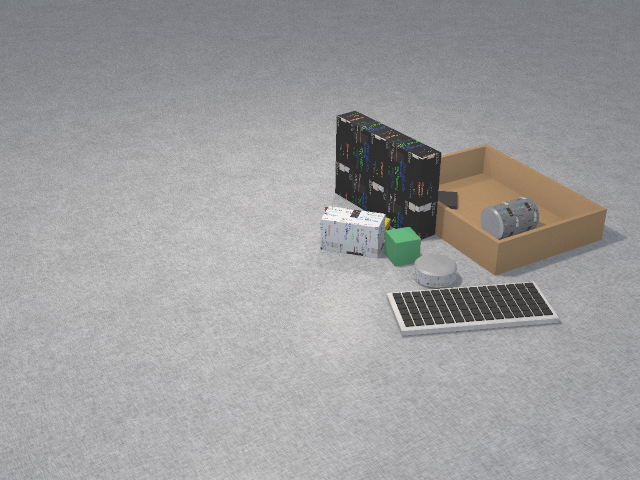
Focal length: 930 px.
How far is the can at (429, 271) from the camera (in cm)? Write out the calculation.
Physical span ≈ 8.3 cm
Opposite edges: (414, 271), (456, 271)
Span in pixels = 456 - 414 = 42 px
Depth = focal length · physical span / span in pixels = 930 · 8.3 / 42 = 183.8 cm
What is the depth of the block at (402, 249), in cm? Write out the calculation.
Physical span ≈ 7.5 cm
Opposite edges: (402, 228), (402, 264)
Span in pixels = 264 - 228 = 36 px
Depth = focal length · physical span / span in pixels = 930 · 7.5 / 36 = 193.8 cm
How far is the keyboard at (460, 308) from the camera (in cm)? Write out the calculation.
Physical span ≈ 29.8 cm
Opposite edges: (393, 314), (547, 301)
Span in pixels = √((547 - 393)² + (314 - 301)²) = 155 px
Depth = focal length · physical span / span in pixels = 930 · 29.8 / 155 = 178.8 cm
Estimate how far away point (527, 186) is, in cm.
217.2
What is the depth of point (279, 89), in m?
2.822
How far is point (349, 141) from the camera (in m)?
2.099
